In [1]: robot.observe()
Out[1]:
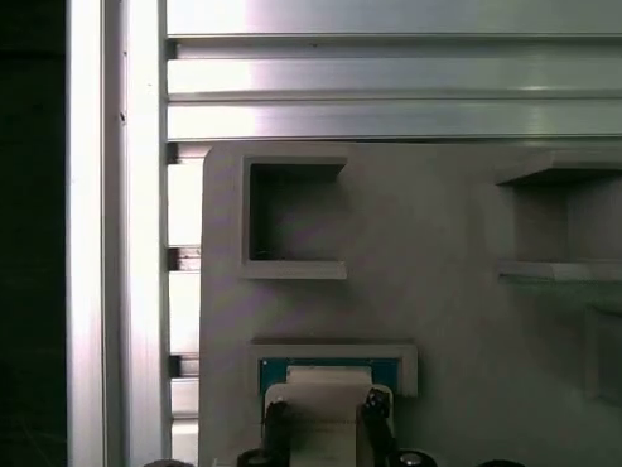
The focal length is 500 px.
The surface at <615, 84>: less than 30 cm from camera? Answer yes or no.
Yes.
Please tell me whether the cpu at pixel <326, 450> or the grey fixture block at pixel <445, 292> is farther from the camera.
The grey fixture block.
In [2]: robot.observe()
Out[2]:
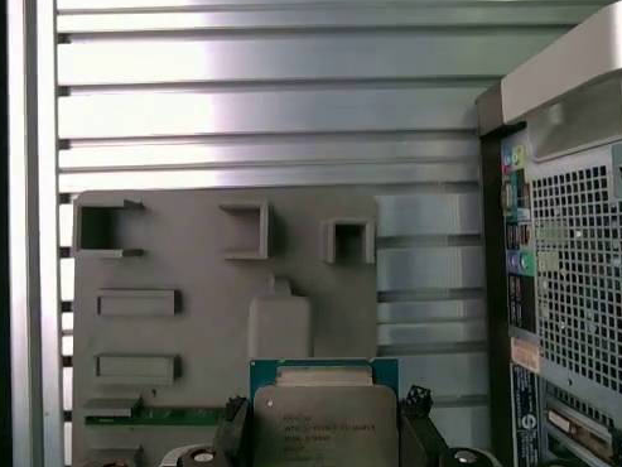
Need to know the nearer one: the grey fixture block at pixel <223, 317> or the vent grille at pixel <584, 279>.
The vent grille.
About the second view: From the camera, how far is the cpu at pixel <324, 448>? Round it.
15 cm.
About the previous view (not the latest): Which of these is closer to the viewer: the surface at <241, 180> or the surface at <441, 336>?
The surface at <241, 180>.
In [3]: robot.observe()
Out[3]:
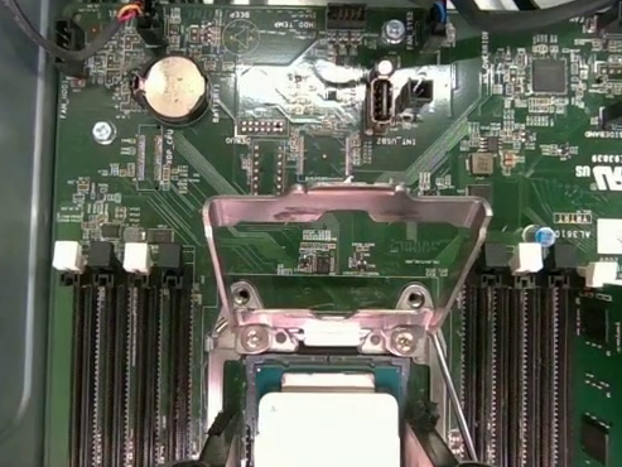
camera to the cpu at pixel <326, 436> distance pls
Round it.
15 cm.
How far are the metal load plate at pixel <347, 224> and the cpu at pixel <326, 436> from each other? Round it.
7 cm.
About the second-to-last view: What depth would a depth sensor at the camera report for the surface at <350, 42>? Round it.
37 cm.
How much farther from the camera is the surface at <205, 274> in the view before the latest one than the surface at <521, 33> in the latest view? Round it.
19 cm.
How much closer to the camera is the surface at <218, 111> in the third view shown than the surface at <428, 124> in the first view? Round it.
3 cm.
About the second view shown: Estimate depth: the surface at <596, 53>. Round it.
23 cm.
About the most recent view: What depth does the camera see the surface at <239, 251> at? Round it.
16 cm.
